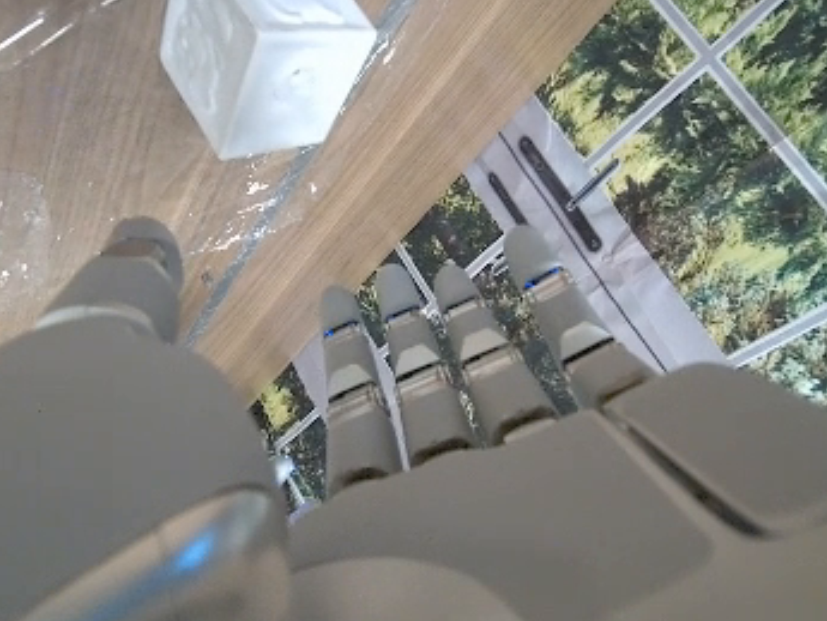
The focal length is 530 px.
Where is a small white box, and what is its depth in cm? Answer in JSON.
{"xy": [267, 27], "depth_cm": 17.5}
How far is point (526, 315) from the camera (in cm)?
55.7
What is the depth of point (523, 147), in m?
0.524
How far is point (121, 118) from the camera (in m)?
0.232
